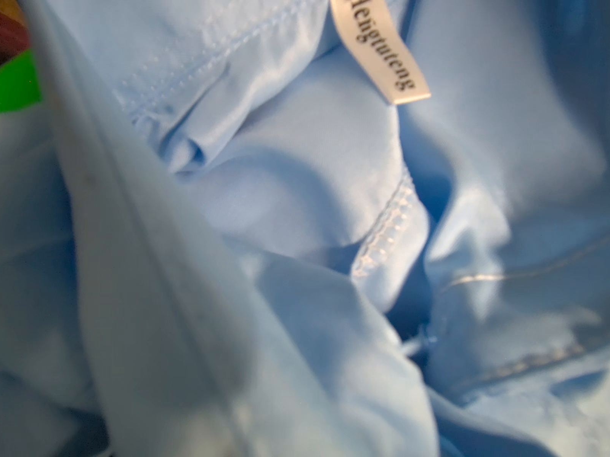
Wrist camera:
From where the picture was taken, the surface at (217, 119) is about 0.079 meters away.
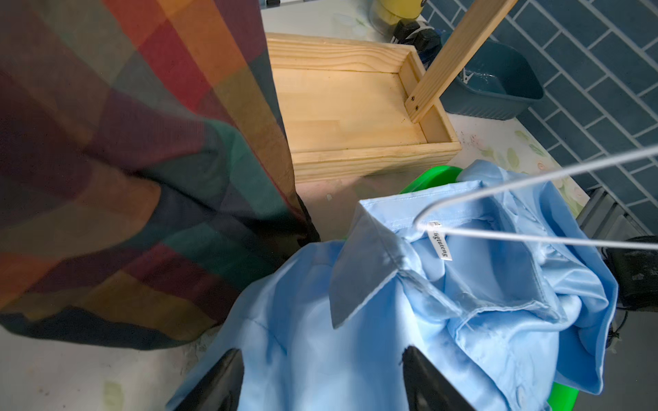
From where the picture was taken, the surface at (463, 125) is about 0.506 meters away.
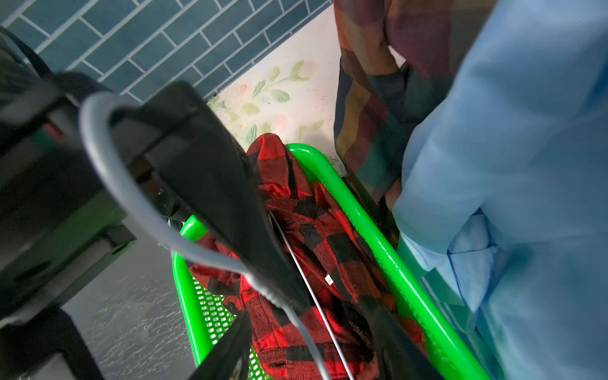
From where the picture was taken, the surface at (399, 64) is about 0.199 meters away.
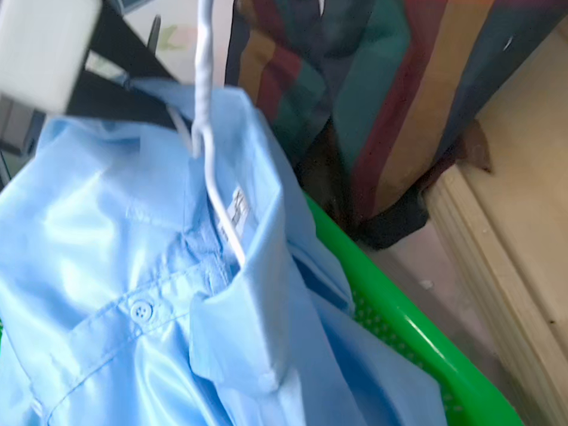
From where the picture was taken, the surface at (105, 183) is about 0.225 meters away.
